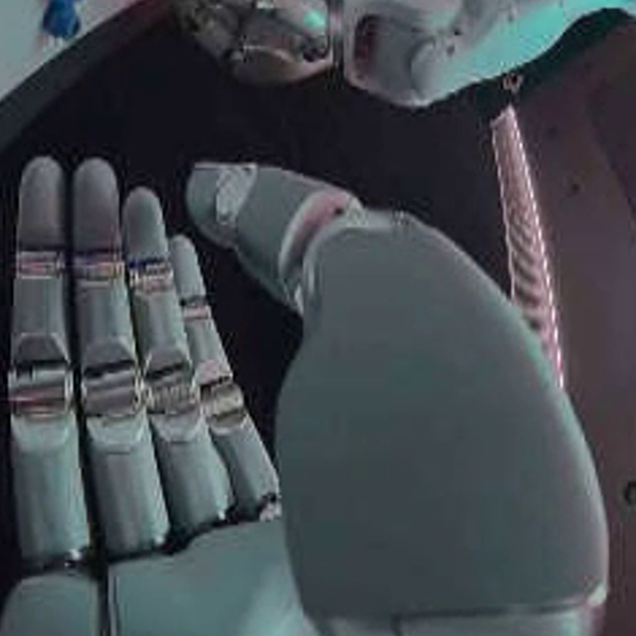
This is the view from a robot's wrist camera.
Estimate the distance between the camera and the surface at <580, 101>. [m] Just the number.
1.89
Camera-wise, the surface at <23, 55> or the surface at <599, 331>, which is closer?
surface at <23, 55>
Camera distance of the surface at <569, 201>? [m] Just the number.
1.80
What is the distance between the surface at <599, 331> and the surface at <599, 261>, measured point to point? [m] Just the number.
0.31
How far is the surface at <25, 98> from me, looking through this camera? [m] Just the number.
0.21
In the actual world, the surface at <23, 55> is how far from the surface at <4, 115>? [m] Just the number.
0.05
